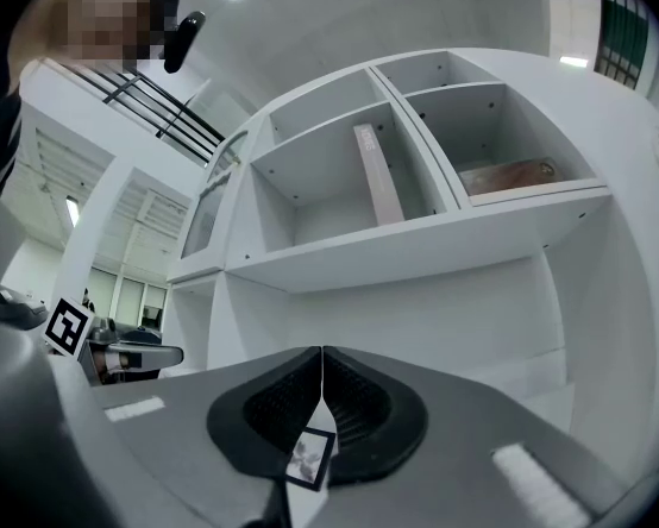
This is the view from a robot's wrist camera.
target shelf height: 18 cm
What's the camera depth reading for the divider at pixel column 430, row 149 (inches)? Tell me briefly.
I'd estimate 9.1 inches.

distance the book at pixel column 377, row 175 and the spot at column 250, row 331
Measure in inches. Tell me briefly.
About 15.7 inches.

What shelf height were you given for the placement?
18 cm

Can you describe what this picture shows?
A wide-angle view from behind a black-tipped gripper facing a white shelving unit that is mostly empty, in a bright room with a railing and another robot-like device off to the left.

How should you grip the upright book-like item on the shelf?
Gently, by its two sides.

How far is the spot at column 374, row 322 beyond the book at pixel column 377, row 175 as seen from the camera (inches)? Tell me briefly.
The spot at column 374, row 322 is 6.0 inches farther back.

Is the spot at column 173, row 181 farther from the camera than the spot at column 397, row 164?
yep

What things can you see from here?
I can see a white shelving unit, two book-like items, gripper fingers, square black-and-white markers, a dark railing and ceiling lights.

